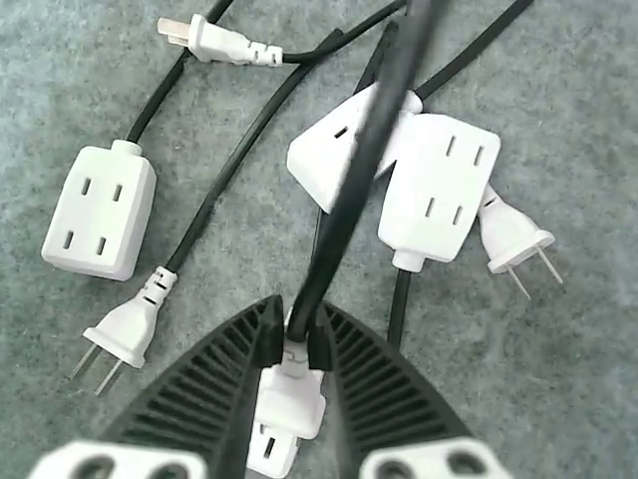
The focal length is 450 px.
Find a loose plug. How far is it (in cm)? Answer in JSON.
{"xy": [510, 239], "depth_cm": 16.6}
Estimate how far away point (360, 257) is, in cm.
18.4
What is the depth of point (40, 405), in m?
0.183
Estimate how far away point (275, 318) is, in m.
0.121
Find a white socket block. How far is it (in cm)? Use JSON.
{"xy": [271, 454], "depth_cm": 15.4}
